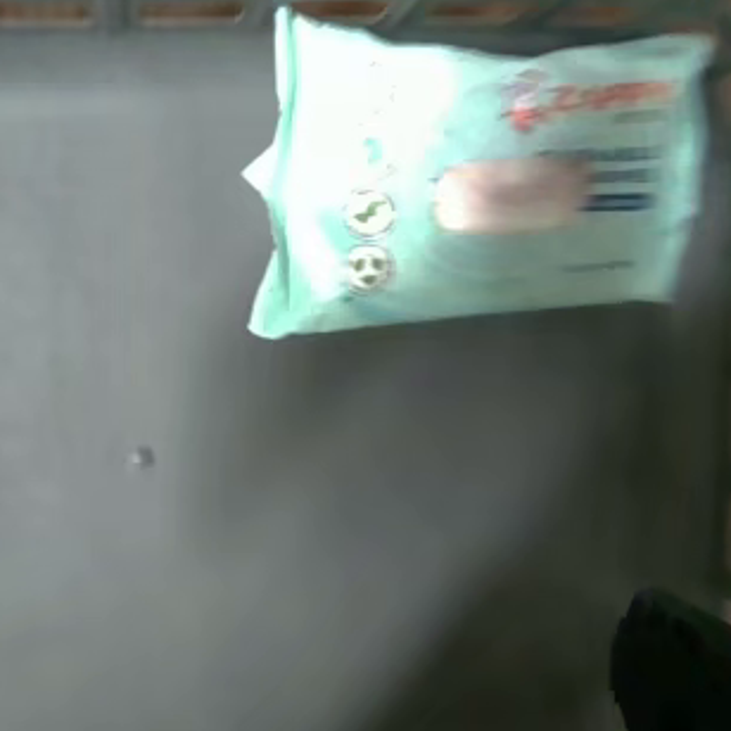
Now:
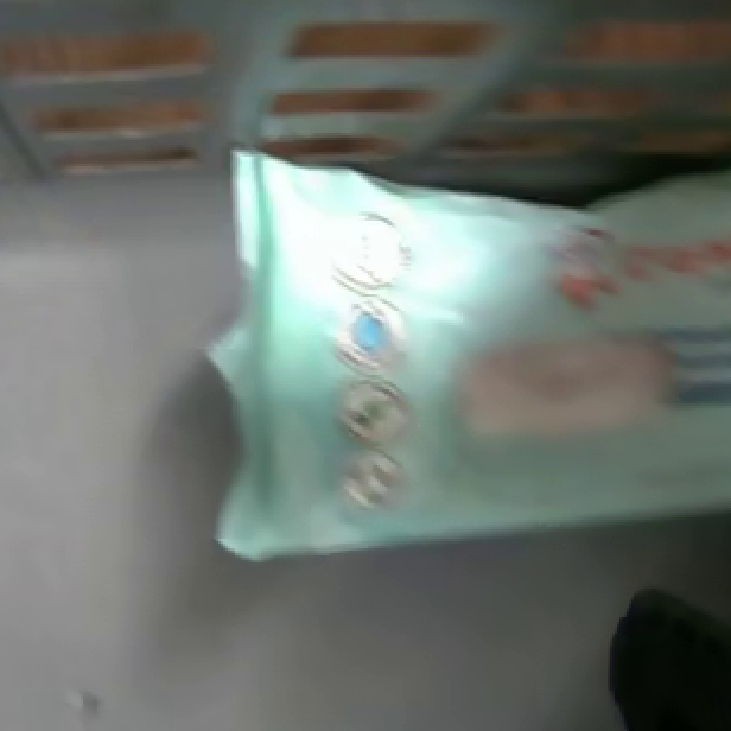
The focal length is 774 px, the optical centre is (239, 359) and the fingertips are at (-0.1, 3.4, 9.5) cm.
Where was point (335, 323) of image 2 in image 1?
[343, 142]
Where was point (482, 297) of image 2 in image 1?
[451, 123]
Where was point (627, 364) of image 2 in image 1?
[555, 177]
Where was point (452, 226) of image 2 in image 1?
[428, 68]
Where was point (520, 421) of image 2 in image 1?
[478, 221]
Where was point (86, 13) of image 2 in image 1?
out of view
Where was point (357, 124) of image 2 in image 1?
out of view
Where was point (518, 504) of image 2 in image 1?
[475, 290]
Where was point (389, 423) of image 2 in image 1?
[382, 220]
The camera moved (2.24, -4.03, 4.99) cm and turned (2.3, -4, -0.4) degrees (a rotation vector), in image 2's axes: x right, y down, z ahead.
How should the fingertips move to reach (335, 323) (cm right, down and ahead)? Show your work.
Same point in image 1: (343, 142)
Lens distortion: small
Corrected for the turn = (343, 142) rotated by (-2.3, 4, 0.4) degrees = (399, 174)
Parallax in y = 174 - 323 = -149 px
Pixels from centre = 174 - 359 = -185 px
Depth = (focal length · move down - pixels from centre · move ahead) / parallax = (774 · (-4.03) - (-185) · 4.99) / (-149) = (-3119.22 - (-923.15)) / (-149) = -2196.07 / (-149) = 14.7 cm
Right of the camera = (x - centre x) · depth / focal length = (335 - 239) · 14.7 / 774 = 1.8 cm
Down from the camera = (y - centre y) · depth / focal length = (323 - 359) · 14.7 / 774 = -0.7 cm
Offset = (right, down, depth) - fingertips = (1.8, -0.7, 14.7) - (-0.1, 3.4, 9.5) = (1.9, -4.1, 5.2) cm
Between the fingers? no
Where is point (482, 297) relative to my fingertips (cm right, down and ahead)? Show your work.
Same point in image 1: (451, 123)
Lens distortion: small
Corrected for the turn = (451, 123) rotated by (-2.3, 4, 0.4) degrees = (509, 154)
Parallax in y = 154 - 297 = -143 px
Pixels from centre = 154 - 359 = -205 px
Depth = (focal length · move down - pixels from centre · move ahead) / parallax = (774 · (-4.03) - (-205) · 4.99) / (-143) = (-3119.22 - (-1022.95)) / (-143) = -2096.27 / (-143) = 14.7 cm
Right of the camera = (x - centre x) · depth / focal length = (482 - 239) · 14.7 / 774 = 4.6 cm
Down from the camera = (y - centre y) · depth / focal length = (297 - 359) · 14.7 / 774 = -1.2 cm
Offset = (right, down, depth) - fingertips = (4.6, -1.2, 14.7) - (-0.1, 3.4, 9.5) = (4.7, -4.6, 5.2) cm
Between the fingers? no
